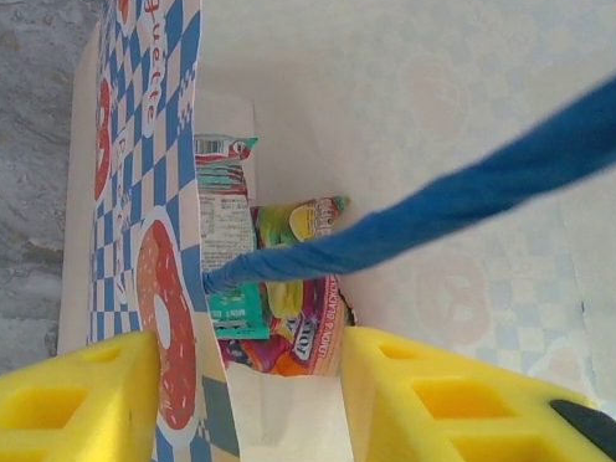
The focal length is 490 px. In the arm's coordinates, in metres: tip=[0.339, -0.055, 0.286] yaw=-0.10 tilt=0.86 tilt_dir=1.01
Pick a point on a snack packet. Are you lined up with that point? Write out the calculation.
Snack packet: pixel (311, 316)
Spot straight below the gripper: (64, 330)
Gap right in the image ≈ 0.139 m
Gap up in the image ≈ 0.009 m
Image right, in the arm's axes = (cos(yaw), sin(yaw)) = (cos(-0.10), sin(-0.10)) = (0.995, -0.100)
Image up, in the arm's axes = (-sin(yaw), cos(yaw)) = (0.100, 0.995)
Move = gap right × image right + gap up × image up = 0.139 × (0.995, -0.100) + 0.009 × (0.100, 0.995) = (0.139, -0.005) m
Goal = tip + move = (0.339, -0.055) + (0.139, -0.005) = (0.478, -0.060) m
Distance to move = √(0.139² + (-0.005)²) = 0.139 m
Lined up (within 0.02 m)? 0.139 ≥ 0.02, so no
